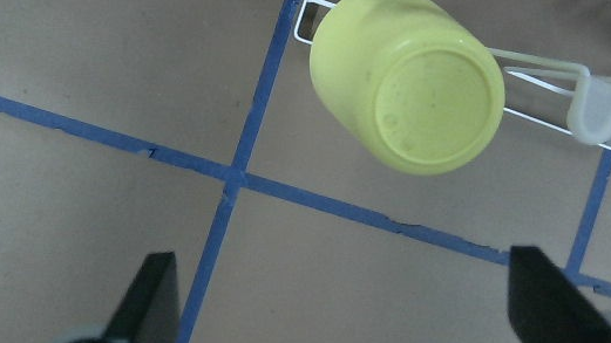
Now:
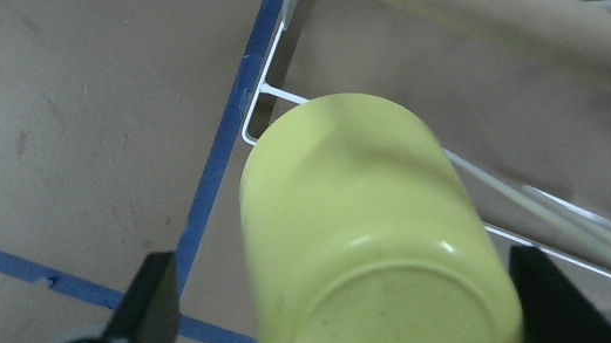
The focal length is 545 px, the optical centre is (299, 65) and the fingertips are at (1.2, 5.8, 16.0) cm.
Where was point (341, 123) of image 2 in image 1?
out of view
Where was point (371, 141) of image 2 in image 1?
[407, 2]
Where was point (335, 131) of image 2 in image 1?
[384, 2]
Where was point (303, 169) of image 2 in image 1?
[365, 19]
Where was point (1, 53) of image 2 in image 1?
out of view
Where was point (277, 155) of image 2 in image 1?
[344, 18]
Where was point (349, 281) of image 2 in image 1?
[407, 60]
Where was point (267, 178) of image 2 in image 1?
[340, 29]
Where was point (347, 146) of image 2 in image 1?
[394, 2]
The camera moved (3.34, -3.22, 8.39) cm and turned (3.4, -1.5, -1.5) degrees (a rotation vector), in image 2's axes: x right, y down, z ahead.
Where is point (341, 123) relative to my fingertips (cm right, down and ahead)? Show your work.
In image 1: out of view, so can't triangulate
Depth by eye ≈ 16.1 cm
Right of the camera = (x - centre x) * depth / focal length = (341 - 299) * 16.1 / 545 = 1.2 cm
Down from the camera = (y - centre y) * depth / focal length = (123 - 65) * 16.1 / 545 = 1.7 cm
Offset = (right, down, depth) - fingertips = (1.2, 1.7, 16.1) - (1.2, 5.8, 16.0) = (0.0, -4.1, 0.1) cm
If I closed now, would that point be between the fingertips? no
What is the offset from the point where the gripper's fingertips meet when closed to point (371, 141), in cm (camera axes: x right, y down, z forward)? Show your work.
In image 1: (407, 2)
Lens distortion: small
With the camera's turn undone = (407, 2) rotated by (-3.4, 1.5, 1.5) degrees = (423, 37)
Shift in y = 37 - 141 = -104 px
Pixels from centre = 37 - 65 = -28 px
Depth = (focal length * move down - pixels from centre * move ahead) / shift = (545 * (-3.22) - (-28) * 8.39) / (-104) = (-1754.9 - (-234.92)) / (-104) = -1519.98 / (-104) = 14.6 cm
Right of the camera = (x - centre x) * depth / focal length = (371 - 299) * 14.6 / 545 = 1.9 cm
Down from the camera = (y - centre y) * depth / focal length = (141 - 65) * 14.6 / 545 = 2.0 cm
Offset = (right, down, depth) - fingertips = (1.9, 2.0, 14.6) - (1.2, 5.8, 16.0) = (0.7, -3.8, -1.4) cm
If I closed now, would that point be between the fingertips? no
